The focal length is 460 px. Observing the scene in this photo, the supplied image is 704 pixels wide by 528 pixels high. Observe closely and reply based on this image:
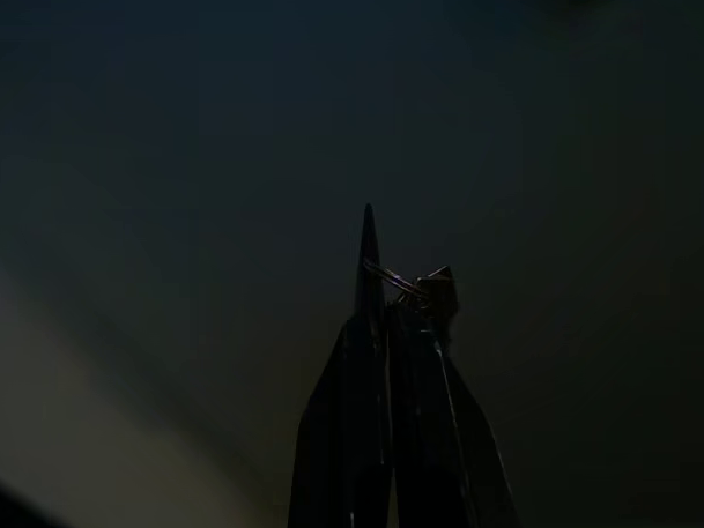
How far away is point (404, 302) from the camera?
0.104 meters

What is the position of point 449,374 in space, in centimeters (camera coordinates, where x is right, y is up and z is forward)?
(1.6, -1.9, 7.9)

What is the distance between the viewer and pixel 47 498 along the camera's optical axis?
451 millimetres

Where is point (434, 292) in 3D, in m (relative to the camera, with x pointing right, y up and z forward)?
(0.019, -0.007, 0.112)

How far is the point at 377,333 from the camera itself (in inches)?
3.58

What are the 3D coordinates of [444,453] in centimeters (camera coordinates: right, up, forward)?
(1.4, -2.8, 6.8)

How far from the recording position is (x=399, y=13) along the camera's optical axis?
30.0 cm

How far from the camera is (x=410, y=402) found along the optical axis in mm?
75

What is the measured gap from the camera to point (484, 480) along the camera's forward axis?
6.6 centimetres

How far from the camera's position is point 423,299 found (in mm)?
108

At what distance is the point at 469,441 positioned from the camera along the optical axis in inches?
2.75

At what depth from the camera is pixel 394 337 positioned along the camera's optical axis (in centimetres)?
8.8
